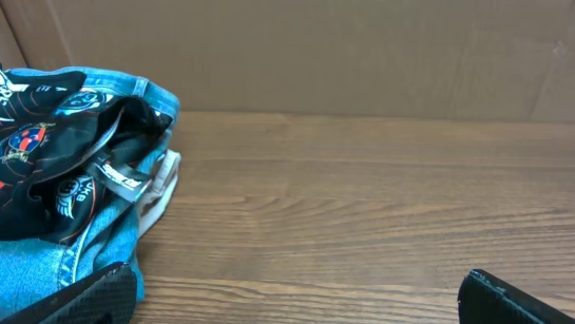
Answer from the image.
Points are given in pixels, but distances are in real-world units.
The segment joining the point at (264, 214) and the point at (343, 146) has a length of 19 cm.
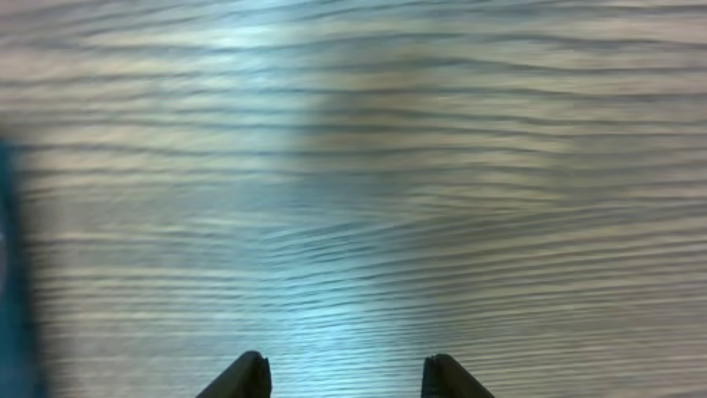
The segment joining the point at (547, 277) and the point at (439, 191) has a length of 6 cm.
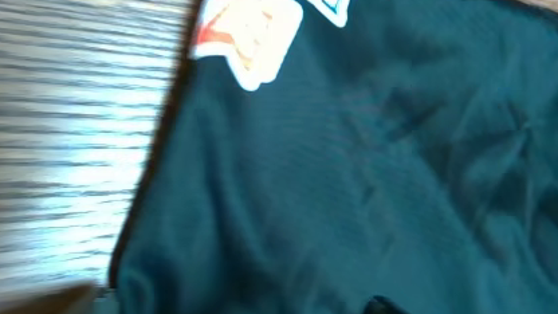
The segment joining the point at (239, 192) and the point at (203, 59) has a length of 3 cm.
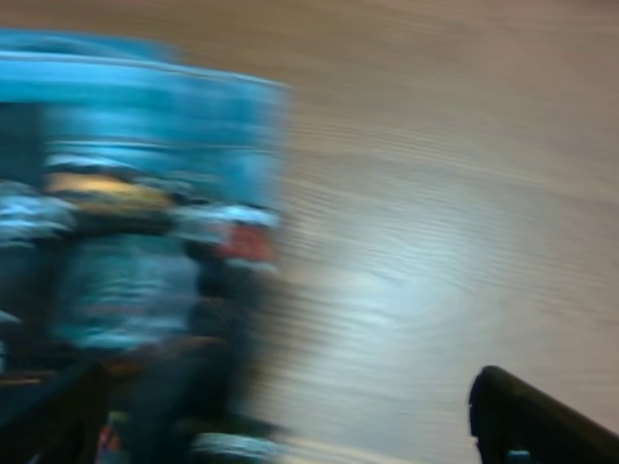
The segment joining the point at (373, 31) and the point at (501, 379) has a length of 30 cm.
